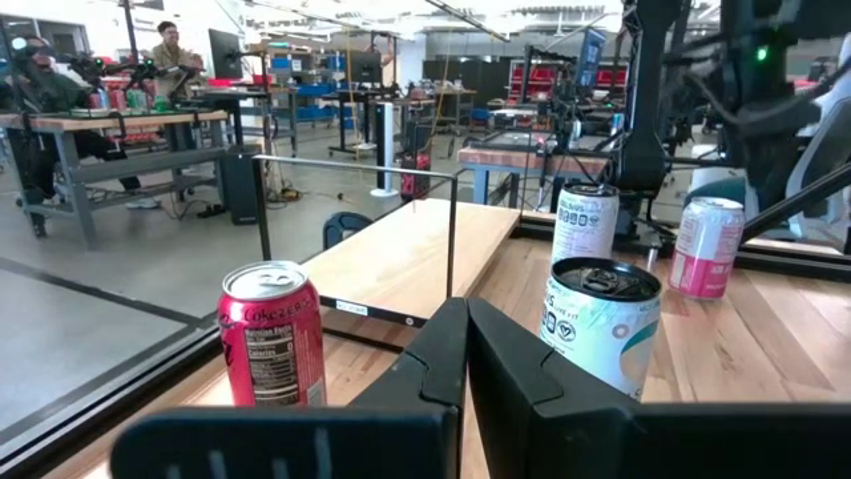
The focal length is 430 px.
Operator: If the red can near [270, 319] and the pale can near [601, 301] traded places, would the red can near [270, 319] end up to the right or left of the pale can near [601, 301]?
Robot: Right.
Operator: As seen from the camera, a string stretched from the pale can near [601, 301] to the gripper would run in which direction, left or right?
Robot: Left.
